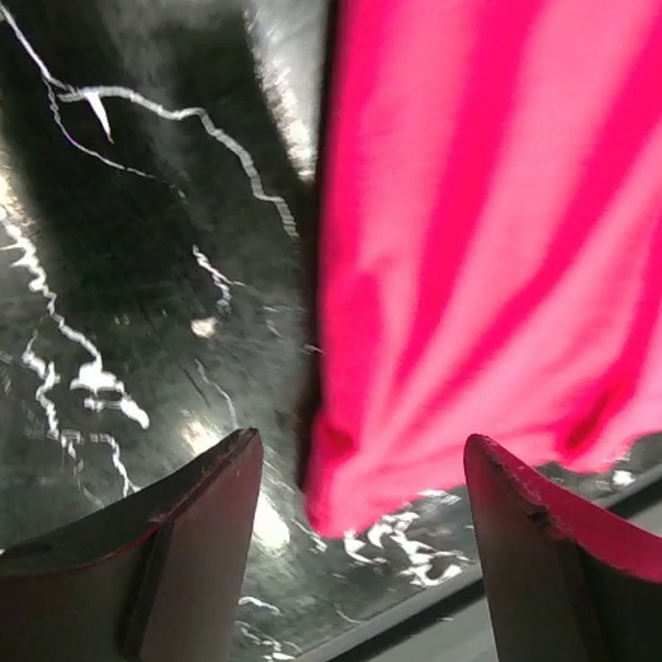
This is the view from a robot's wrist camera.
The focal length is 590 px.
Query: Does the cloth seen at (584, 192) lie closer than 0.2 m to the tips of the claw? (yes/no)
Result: yes
